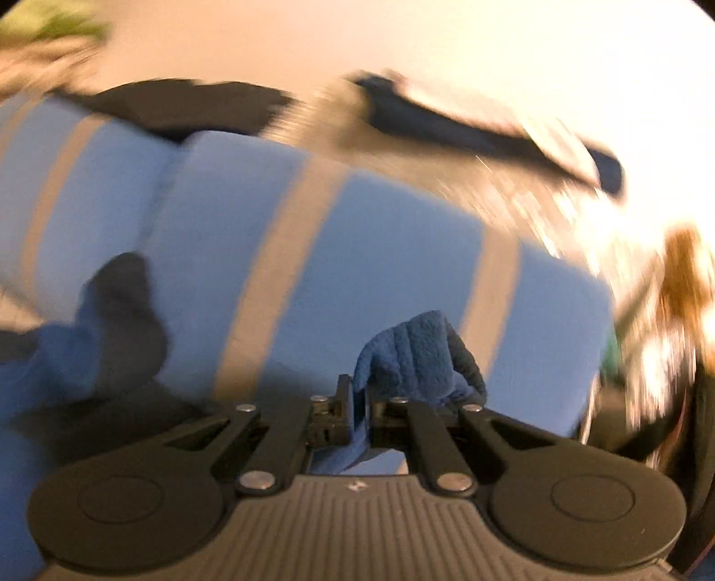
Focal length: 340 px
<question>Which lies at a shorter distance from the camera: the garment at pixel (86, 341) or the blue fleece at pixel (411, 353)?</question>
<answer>the blue fleece</answer>
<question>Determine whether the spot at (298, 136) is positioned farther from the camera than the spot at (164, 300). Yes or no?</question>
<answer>yes</answer>
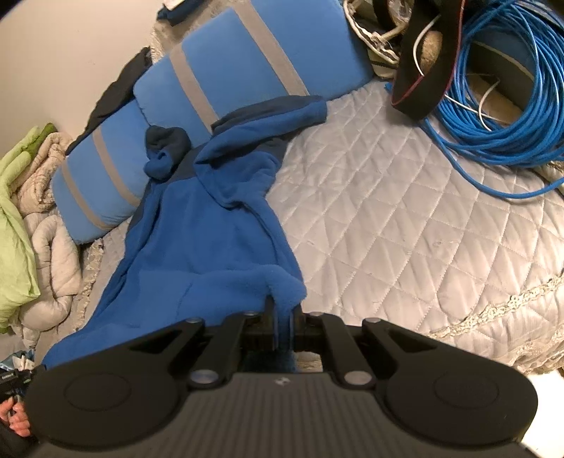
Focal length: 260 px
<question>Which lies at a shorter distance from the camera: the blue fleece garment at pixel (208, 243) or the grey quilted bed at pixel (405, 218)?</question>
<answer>the grey quilted bed</answer>
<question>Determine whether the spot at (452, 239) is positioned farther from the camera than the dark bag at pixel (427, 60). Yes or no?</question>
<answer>no</answer>
